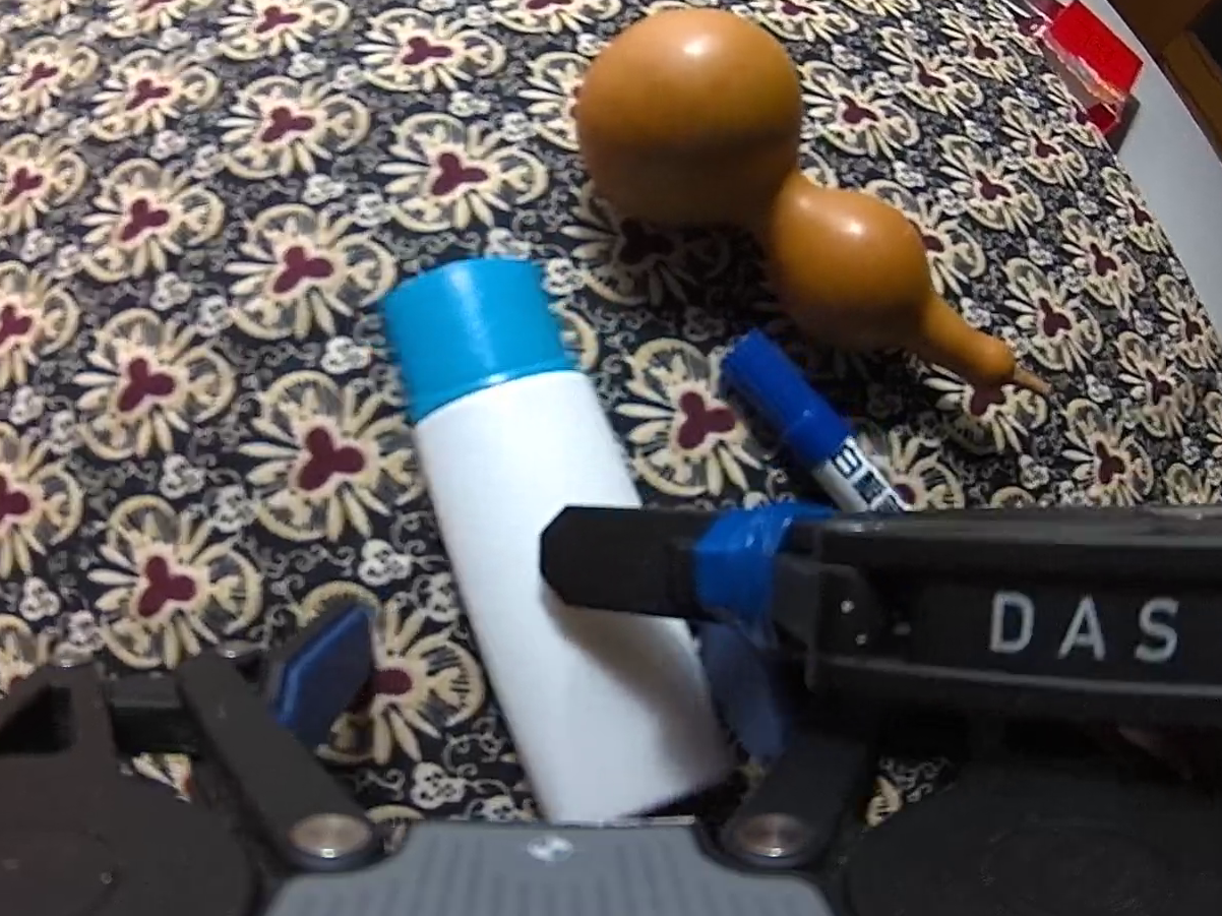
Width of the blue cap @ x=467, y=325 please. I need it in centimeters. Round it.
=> 4
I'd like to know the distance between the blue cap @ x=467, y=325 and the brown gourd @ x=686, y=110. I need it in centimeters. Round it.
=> 7
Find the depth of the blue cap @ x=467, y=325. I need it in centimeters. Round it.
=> 16
